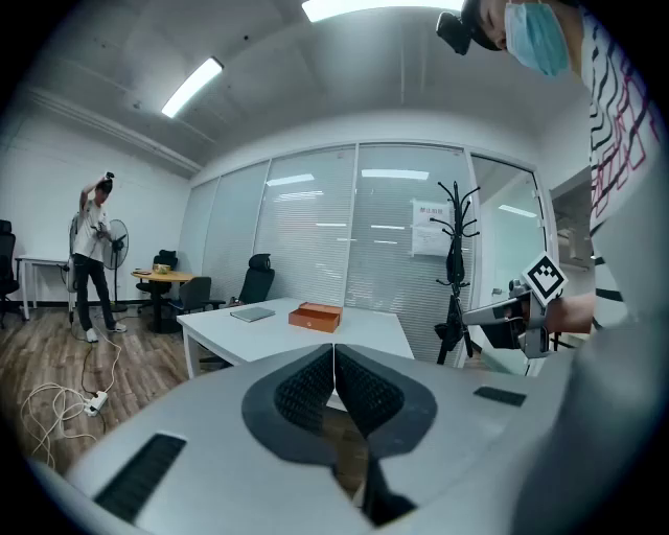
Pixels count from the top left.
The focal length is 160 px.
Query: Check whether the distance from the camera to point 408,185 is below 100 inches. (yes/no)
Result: yes
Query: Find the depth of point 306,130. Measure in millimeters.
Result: 1653 millimeters
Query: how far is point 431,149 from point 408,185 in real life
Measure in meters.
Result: 0.525 meters
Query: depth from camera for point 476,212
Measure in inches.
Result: 42.3 inches
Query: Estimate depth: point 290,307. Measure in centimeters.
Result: 113.5 centimeters
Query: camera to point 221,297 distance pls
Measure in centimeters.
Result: 188.1 centimeters
